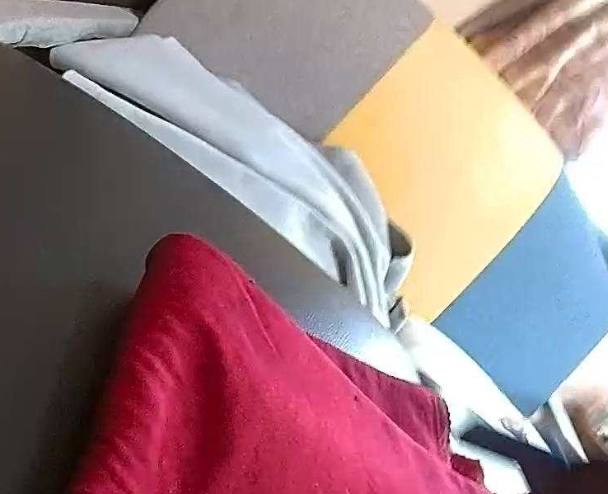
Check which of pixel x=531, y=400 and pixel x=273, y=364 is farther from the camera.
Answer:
pixel x=531, y=400
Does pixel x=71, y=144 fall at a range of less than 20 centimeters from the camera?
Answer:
no
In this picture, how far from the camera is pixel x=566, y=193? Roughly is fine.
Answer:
around 93 centimeters
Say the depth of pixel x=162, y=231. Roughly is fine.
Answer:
around 27 centimeters
